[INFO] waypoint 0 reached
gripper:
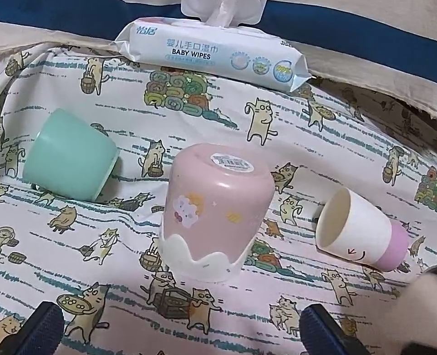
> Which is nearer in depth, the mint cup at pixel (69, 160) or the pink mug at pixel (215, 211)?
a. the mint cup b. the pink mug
b. the pink mug
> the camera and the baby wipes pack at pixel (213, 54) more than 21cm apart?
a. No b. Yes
b. Yes
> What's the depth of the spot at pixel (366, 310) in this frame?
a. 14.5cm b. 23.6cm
b. 23.6cm
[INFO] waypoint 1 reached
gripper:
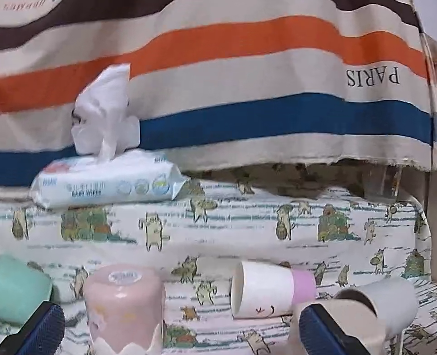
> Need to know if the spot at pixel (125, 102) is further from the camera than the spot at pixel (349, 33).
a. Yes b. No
b. No
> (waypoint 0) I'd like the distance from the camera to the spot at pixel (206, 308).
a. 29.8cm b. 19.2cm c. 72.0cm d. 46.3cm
b. 19.2cm
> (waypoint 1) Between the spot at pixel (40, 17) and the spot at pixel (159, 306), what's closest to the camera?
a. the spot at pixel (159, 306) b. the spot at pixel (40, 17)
a. the spot at pixel (159, 306)
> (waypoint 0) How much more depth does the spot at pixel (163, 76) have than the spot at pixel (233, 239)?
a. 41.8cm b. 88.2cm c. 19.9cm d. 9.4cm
d. 9.4cm
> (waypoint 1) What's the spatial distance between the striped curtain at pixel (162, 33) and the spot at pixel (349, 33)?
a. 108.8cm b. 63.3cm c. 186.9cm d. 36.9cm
d. 36.9cm
